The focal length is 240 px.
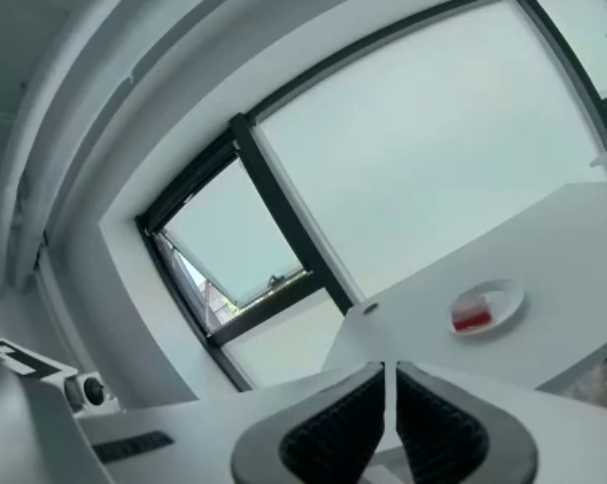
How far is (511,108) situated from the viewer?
71.0 centimetres

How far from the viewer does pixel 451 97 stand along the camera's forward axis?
797 mm

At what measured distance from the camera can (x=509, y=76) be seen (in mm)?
675

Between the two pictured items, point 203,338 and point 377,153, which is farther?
point 203,338

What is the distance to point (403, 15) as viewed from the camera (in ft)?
2.56

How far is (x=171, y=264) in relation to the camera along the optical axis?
1.50 meters

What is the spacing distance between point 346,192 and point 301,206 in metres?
0.21

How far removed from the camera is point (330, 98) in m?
0.97

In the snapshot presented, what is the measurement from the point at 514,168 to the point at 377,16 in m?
0.93

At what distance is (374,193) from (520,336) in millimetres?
853

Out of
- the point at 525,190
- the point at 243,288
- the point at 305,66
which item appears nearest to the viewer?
the point at 525,190

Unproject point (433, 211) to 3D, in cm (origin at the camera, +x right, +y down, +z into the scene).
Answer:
(55.0, -13.5, 92.8)

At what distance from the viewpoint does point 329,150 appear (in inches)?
40.23

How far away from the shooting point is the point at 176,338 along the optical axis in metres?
1.38

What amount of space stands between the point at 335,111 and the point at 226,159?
57.0 cm

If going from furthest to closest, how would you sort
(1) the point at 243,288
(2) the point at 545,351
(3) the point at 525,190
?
(1) the point at 243,288
(3) the point at 525,190
(2) the point at 545,351

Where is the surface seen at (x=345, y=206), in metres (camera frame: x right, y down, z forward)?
(0.179, -0.156, 1.054)

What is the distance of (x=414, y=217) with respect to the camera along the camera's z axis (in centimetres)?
96.2

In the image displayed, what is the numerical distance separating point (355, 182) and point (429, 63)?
0.63m

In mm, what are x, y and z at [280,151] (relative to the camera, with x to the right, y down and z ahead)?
(-113, -402, 1091)

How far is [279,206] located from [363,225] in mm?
375

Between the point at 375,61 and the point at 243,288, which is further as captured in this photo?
the point at 243,288
